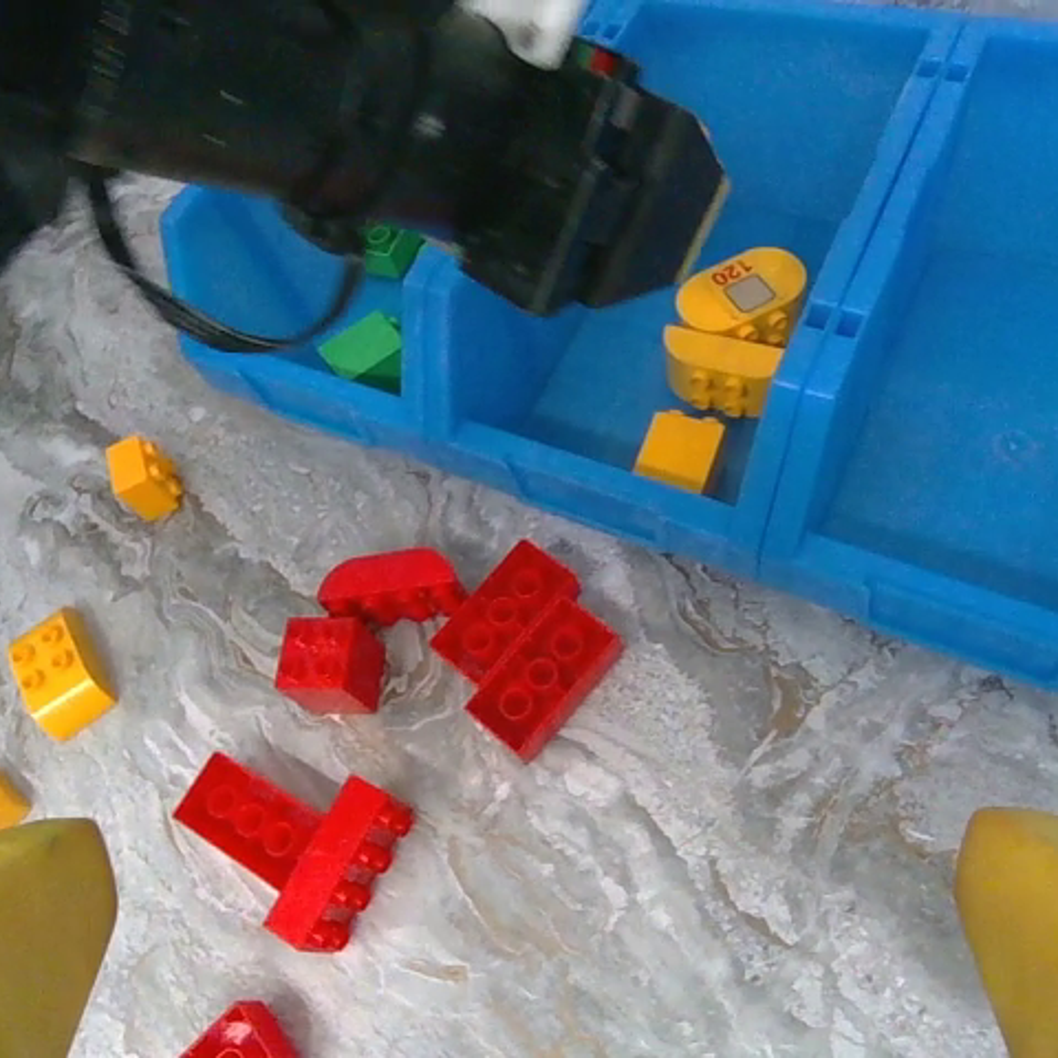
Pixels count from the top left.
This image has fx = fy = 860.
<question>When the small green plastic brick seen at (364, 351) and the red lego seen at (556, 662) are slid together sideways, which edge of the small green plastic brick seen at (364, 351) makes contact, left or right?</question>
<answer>right</answer>
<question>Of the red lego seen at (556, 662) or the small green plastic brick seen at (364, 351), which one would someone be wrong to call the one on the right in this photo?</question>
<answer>the small green plastic brick</answer>
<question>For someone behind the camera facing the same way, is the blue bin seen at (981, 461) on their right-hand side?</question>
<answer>yes</answer>
